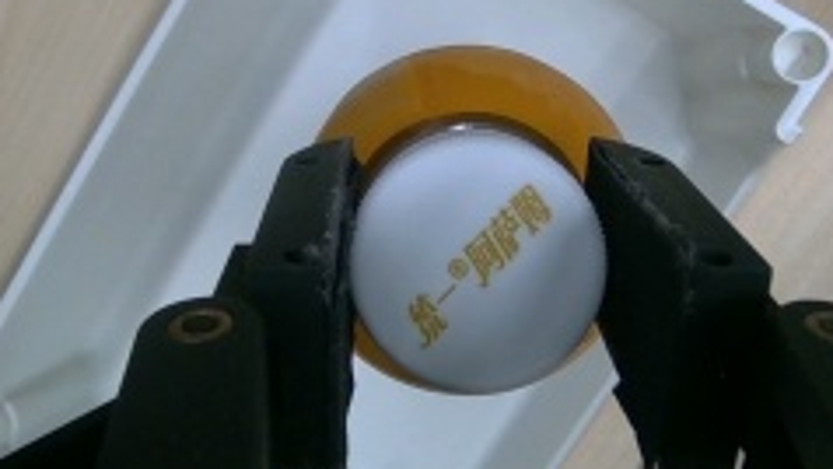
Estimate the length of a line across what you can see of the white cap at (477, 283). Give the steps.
True size: about 3.2 cm
Opposite edges: (477, 127), (477, 390)
Size in pixels = 390 - 127 = 263 px
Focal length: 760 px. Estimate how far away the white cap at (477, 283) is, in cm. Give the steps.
Distance = focal length * true size / size in pixels = 760 * 3.2 / 263 = 9.2 cm
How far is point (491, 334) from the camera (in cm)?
9.1
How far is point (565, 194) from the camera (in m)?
0.090
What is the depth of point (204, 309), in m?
0.073
